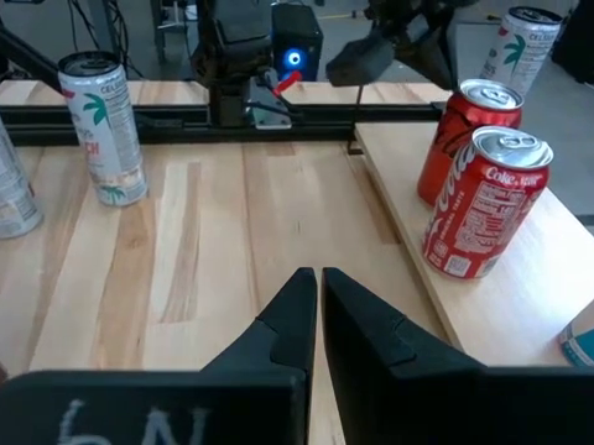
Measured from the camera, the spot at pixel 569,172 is 211.1 centimetres away.
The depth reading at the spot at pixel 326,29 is 325.1 centimetres.
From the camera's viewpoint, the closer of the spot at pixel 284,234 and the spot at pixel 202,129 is the spot at pixel 284,234.
